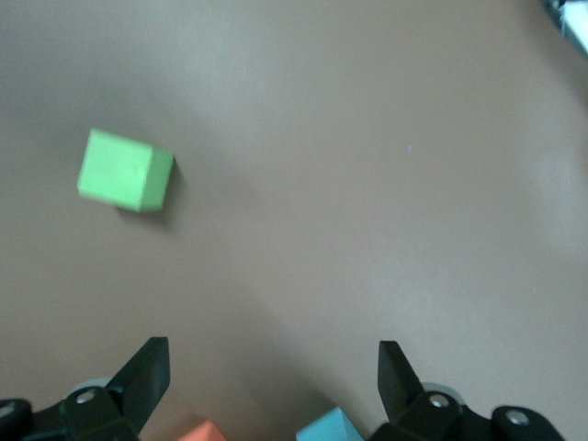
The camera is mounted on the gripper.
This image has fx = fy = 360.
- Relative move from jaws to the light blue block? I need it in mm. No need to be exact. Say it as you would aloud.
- Right: fifty-one millimetres; down: one hundred seventy-nine millimetres; forward: two hundred ten millimetres
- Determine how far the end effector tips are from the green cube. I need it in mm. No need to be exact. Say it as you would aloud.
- Two hundred fifty-six millimetres
